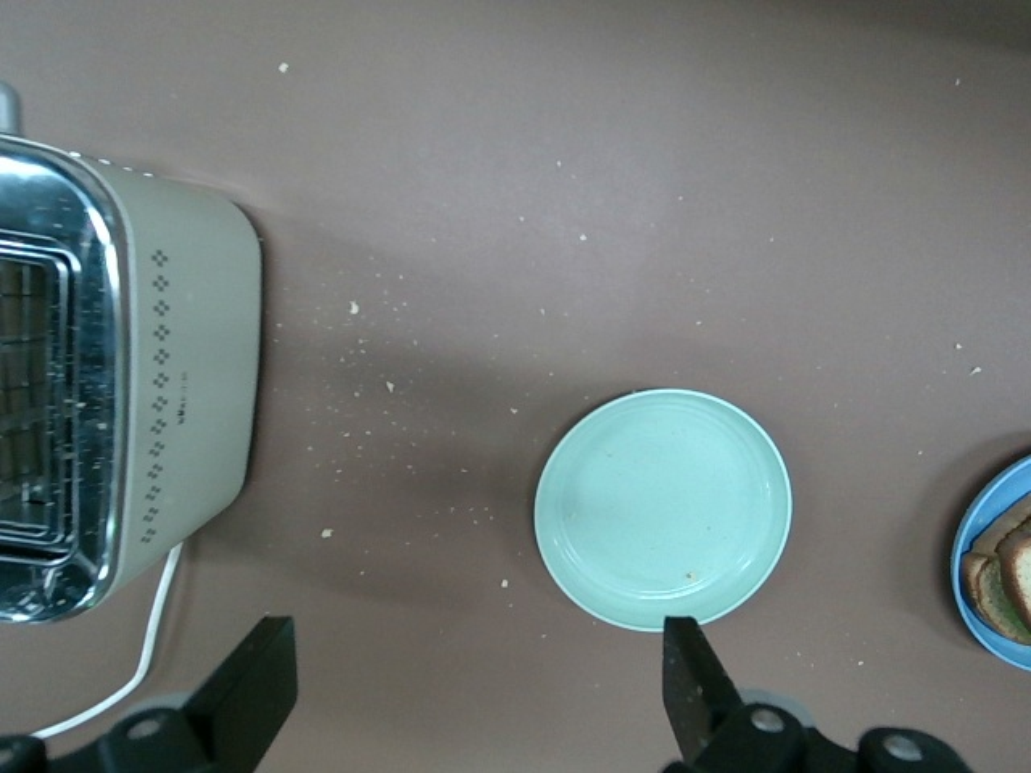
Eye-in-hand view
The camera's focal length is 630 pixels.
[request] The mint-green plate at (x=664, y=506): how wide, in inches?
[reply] Roughly 7.8 inches.
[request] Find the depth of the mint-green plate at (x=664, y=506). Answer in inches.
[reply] The camera is 19.7 inches from the mint-green plate at (x=664, y=506).
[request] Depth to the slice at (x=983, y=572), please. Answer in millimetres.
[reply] That's 487 millimetres.
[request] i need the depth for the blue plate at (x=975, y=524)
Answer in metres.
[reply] It's about 0.495 metres away.
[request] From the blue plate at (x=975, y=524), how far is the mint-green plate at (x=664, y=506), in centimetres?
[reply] roughly 24.9 centimetres
